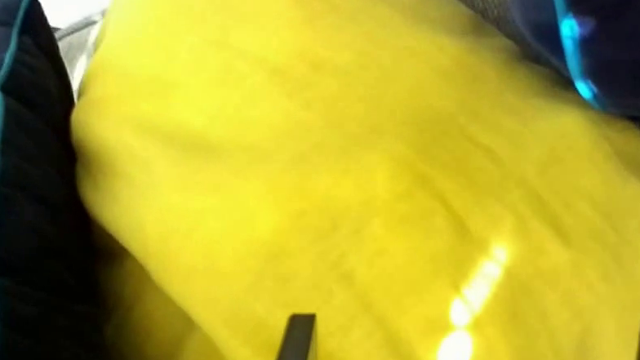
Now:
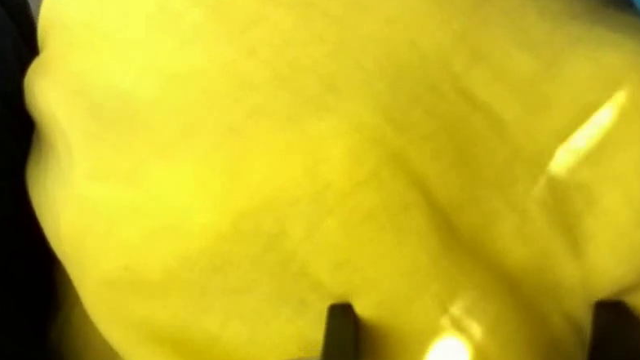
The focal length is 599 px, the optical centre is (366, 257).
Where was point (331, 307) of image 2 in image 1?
moved
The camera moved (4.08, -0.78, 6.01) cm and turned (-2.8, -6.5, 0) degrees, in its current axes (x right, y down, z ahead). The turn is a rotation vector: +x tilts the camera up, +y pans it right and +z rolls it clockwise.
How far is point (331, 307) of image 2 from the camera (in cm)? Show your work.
In image 1: it moved, so can't triangulate
Depth by eye ~ 15.8 cm
